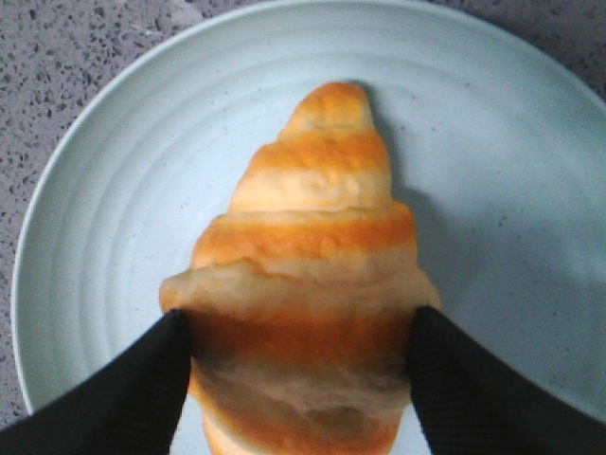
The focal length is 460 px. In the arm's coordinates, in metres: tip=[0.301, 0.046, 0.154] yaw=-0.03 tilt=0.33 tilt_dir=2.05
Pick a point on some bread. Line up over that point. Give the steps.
Bread: pixel (301, 288)
Where the gripper would land: (309, 343)
Offset right in the picture ≈ -0.001 m
Offset up in the picture ≈ 0.016 m
Picture right, in the arm's axes = (cos(yaw), sin(yaw)) = (cos(-0.03), sin(-0.03)) = (1.000, -0.030)
Picture up, in the arm's axes = (-sin(yaw), cos(yaw)) = (0.030, 1.000)
Move = offset right * picture right + offset up * picture up = -0.001 * (1.000, -0.030) + 0.016 * (0.030, 1.000) = (-0.001, 0.016) m
Goal = tip + move = (0.301, 0.046) + (-0.001, 0.016) = (0.300, 0.062) m
Distance to move = sqrt((-0.001)^2 + 0.016^2) = 0.016 m
Lined up before the move (within 0.02 m)? 0.016 < 0.02, so yes
